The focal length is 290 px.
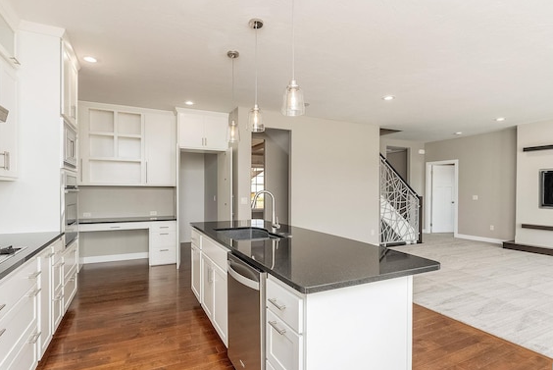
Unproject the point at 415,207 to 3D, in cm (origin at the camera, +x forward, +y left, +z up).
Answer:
(730, -344, -57)

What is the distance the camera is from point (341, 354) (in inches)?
52.3

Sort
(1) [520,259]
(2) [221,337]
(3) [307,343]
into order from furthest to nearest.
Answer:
(1) [520,259] > (2) [221,337] > (3) [307,343]

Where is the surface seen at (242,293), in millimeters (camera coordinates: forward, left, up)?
(1766, 209, -669)

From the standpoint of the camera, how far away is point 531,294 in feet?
11.6

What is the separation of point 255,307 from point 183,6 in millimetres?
2275

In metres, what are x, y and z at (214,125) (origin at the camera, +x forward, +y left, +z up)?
(5.19, 1.11, 1.06)

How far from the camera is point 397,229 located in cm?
716

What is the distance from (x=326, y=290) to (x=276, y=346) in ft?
1.51

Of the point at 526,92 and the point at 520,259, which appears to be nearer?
the point at 526,92

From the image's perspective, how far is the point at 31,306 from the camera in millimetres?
1804

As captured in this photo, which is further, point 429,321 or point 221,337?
point 429,321

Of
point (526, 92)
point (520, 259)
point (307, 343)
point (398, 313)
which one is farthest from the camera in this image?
point (520, 259)

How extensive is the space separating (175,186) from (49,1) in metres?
3.44

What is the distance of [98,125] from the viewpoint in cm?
482

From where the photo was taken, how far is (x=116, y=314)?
2.91 m

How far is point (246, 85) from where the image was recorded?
13.0ft

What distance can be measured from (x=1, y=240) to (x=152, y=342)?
1395 millimetres

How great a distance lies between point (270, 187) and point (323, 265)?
513 centimetres

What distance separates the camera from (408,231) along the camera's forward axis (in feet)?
23.5

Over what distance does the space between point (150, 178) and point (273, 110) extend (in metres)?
2.46

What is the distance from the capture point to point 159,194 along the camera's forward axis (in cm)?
542

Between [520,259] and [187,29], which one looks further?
[520,259]
